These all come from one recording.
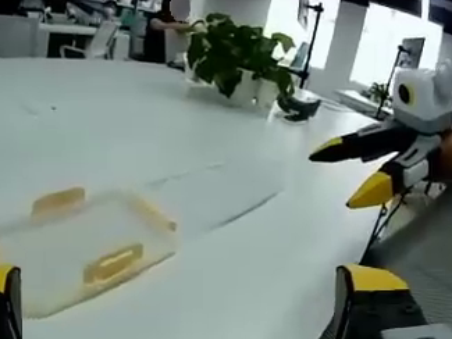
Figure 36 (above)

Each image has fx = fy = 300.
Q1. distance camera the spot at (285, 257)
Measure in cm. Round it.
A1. 33

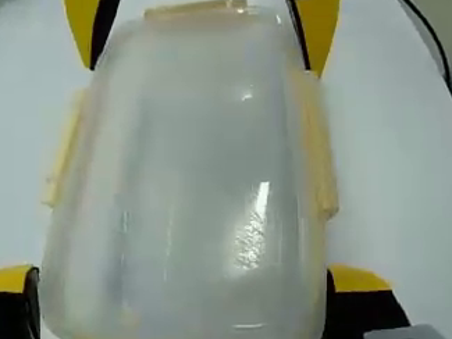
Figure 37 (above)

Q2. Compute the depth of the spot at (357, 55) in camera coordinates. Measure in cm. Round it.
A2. 22

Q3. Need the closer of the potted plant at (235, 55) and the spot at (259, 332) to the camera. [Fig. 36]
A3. spot at (259, 332)

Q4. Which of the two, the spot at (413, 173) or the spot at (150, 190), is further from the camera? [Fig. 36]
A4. spot at (150, 190)

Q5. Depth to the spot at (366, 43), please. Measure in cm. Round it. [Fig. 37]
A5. 22

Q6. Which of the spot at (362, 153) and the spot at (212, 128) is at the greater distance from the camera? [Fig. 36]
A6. spot at (212, 128)

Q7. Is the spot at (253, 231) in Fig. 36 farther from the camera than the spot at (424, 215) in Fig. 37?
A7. yes

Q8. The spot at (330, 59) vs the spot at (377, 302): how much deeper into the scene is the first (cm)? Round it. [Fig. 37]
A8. 14

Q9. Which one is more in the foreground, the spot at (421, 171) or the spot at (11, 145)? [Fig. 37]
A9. spot at (421, 171)

